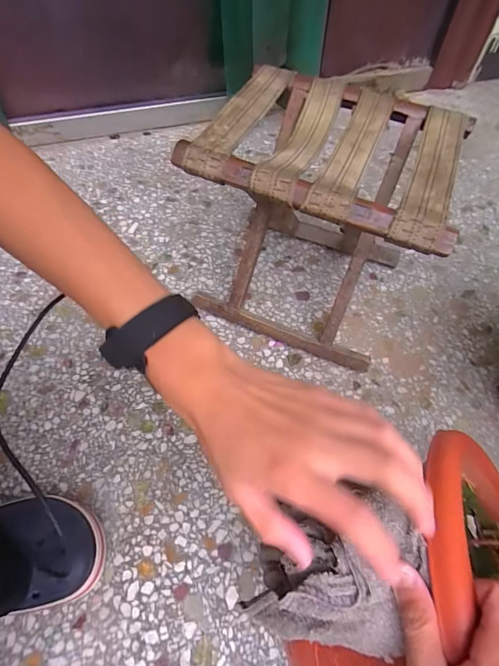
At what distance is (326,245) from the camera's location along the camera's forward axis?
2.319ft

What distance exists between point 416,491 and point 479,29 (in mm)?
1253

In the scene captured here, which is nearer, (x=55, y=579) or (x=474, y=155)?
(x=55, y=579)

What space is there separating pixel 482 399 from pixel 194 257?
0.55 m

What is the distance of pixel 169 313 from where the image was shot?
0.24 m

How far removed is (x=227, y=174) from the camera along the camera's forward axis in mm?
393

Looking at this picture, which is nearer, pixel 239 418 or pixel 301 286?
pixel 239 418

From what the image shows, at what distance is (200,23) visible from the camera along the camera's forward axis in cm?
98.4

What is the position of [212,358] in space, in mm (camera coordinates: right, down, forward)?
(-26, 18, 255)

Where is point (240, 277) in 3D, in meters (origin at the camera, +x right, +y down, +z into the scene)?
(-0.014, -0.091, 0.588)

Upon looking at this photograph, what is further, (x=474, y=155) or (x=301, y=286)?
(x=474, y=155)

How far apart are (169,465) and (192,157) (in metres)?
0.39

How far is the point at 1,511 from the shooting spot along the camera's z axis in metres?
0.42

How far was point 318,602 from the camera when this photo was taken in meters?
0.23

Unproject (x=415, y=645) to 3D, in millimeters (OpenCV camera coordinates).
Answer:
(90, 170, 196)

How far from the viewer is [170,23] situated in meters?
1.08

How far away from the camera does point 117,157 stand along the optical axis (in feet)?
2.86

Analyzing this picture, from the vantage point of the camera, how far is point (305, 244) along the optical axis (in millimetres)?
712

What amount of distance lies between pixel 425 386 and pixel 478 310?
19.5 cm

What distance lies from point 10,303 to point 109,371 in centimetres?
24.5

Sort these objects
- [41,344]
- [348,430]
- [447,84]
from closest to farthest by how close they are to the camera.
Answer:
1. [348,430]
2. [41,344]
3. [447,84]

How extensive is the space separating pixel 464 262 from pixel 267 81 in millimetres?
492

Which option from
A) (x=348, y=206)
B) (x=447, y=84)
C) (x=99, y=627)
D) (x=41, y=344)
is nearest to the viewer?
(x=348, y=206)
